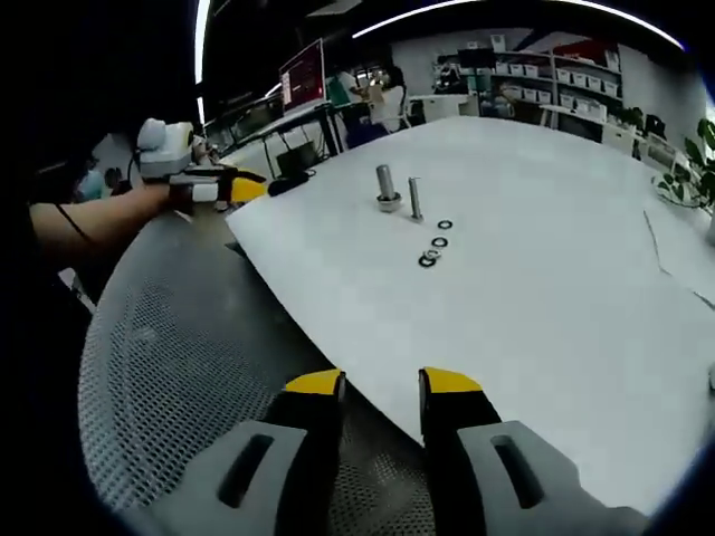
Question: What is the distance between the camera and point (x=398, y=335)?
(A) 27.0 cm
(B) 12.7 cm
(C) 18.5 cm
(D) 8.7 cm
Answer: (C)

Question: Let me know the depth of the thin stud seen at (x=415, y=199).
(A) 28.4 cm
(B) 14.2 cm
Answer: (A)

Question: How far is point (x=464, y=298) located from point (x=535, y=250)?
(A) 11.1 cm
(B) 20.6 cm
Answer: (A)

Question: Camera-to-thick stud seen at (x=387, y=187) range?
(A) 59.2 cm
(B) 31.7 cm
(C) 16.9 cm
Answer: (B)

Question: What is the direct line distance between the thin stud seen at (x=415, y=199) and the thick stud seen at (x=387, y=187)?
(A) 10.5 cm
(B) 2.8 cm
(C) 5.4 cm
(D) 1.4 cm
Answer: (C)

